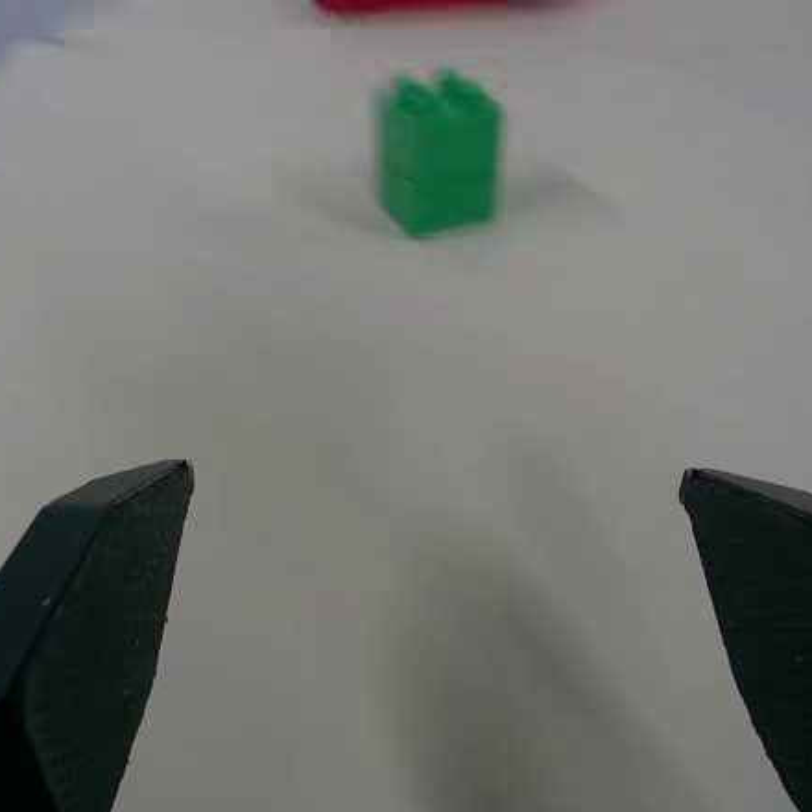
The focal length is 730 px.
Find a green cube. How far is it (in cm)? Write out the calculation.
Position in the image: (440, 152)
Edges: (440, 71), (440, 233)
Size in the image = 233 - 71 = 162 px
Physical size: about 5.6 cm
Depth = focal length * physical size / size in the image = 730 * 5.6 / 162 = 25.2 cm
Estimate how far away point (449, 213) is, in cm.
25.8
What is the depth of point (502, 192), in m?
0.28
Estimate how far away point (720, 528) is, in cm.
9.3
